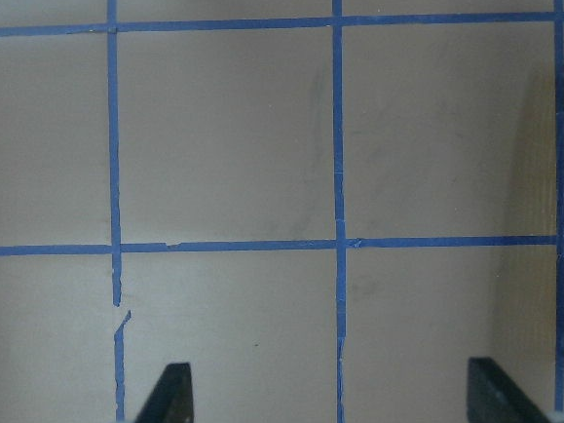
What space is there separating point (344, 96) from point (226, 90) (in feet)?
0.410

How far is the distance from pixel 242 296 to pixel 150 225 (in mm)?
124

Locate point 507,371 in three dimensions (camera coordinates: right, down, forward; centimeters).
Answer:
(24.3, 17.3, 48.2)

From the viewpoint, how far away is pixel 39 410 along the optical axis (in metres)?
0.501

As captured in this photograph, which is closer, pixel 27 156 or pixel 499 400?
pixel 499 400

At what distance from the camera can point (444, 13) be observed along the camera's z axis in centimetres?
46.9

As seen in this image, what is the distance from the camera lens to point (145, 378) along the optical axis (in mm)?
496

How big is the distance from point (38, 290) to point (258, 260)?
241 mm

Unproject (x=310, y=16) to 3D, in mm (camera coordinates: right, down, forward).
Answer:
(30, -206, 474)

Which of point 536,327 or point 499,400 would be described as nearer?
point 499,400

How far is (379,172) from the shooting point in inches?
18.84

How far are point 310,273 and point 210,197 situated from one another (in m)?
0.134

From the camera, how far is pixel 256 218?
1.592 ft

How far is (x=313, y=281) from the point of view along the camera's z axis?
486 mm

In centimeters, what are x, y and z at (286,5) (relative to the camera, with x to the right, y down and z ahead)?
(0.5, -21.7, 47.5)

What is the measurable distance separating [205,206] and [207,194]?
13 millimetres

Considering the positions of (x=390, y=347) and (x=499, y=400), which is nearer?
(x=499, y=400)

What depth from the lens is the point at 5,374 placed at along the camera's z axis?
0.501 metres

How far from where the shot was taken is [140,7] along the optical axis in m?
0.481

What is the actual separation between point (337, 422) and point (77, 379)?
0.287 m

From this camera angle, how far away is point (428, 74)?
18.60 inches
